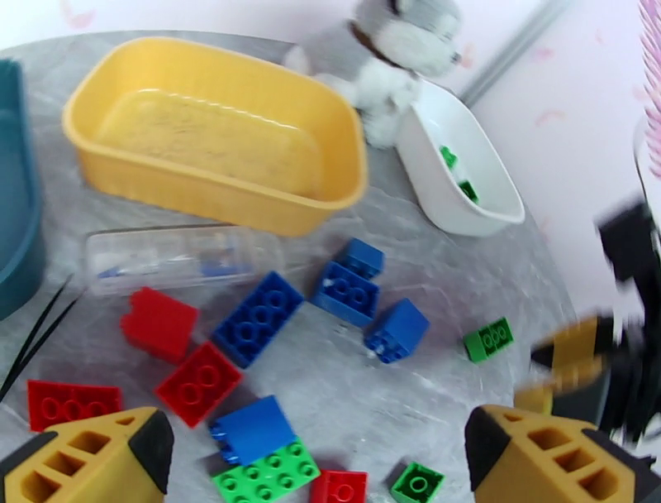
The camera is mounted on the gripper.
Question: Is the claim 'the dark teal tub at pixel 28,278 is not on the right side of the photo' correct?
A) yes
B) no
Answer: A) yes

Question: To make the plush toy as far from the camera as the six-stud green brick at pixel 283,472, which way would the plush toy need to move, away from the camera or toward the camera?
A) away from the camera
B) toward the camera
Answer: B) toward the camera

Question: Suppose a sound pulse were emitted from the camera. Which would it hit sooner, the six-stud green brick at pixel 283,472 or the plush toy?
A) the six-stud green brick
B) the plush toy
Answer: A) the six-stud green brick

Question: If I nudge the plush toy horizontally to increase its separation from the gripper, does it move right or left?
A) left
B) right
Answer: B) right

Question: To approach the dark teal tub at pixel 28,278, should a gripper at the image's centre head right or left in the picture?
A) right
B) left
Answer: B) left

